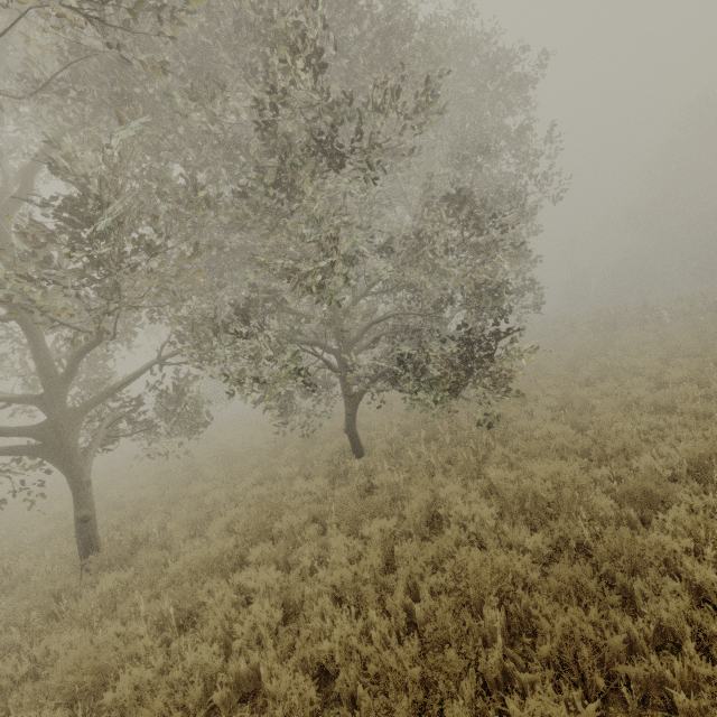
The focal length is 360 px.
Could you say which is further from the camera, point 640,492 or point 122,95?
point 122,95

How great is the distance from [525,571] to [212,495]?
7.79m

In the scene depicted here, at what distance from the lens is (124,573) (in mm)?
6883

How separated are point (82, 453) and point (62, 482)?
13210mm

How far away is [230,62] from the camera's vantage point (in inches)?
239

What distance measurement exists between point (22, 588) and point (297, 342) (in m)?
7.18

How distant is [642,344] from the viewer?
52.9ft

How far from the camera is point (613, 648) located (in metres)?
2.96

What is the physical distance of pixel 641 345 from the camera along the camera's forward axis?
52.1 feet

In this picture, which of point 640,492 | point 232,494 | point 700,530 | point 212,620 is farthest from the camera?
point 232,494

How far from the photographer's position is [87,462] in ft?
25.2

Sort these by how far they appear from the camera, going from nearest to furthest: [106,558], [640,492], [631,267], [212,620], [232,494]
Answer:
1. [212,620]
2. [640,492]
3. [106,558]
4. [232,494]
5. [631,267]

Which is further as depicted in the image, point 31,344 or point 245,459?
point 245,459

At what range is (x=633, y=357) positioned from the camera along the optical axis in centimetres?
1323

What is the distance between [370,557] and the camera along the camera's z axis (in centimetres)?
496

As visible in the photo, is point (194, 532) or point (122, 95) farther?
point (194, 532)

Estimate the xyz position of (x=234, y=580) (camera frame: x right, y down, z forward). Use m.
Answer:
(-1.91, 3.42, 5.52)

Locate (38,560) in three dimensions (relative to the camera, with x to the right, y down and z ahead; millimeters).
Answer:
(-7016, 4435, 7863)

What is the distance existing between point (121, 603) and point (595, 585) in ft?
22.8

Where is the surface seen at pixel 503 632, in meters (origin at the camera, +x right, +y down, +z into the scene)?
(1.52, 2.86, 3.74)

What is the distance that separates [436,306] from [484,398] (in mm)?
2635
